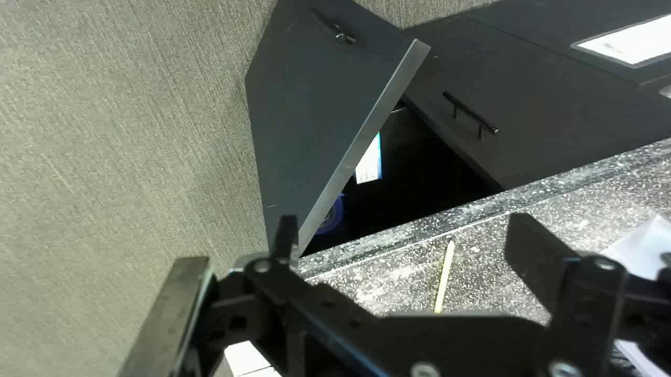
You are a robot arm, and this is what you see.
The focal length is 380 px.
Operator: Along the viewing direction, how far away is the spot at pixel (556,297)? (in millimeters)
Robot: about 126mm
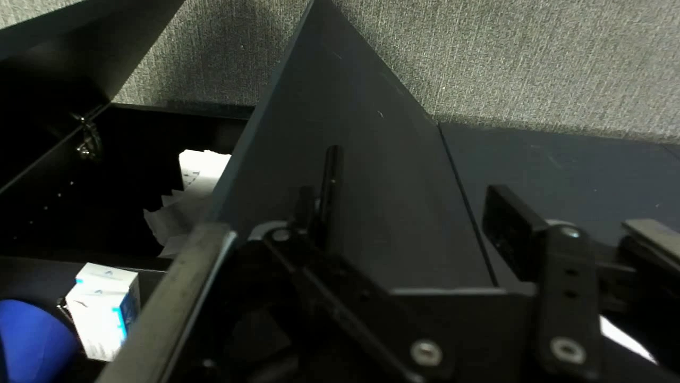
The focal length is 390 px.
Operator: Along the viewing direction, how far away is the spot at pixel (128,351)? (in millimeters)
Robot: about 83mm
